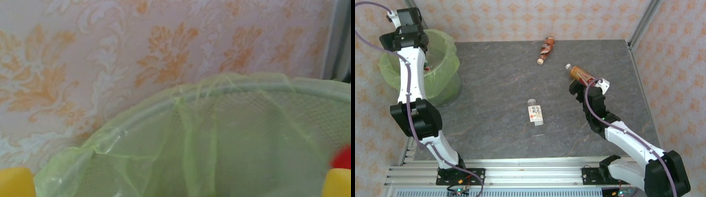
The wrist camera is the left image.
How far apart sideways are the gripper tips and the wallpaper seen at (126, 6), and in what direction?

0.029 meters to the left

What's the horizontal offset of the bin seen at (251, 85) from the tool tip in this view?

0.043 meters to the right

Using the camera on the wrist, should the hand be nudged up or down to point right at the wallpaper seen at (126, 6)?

up

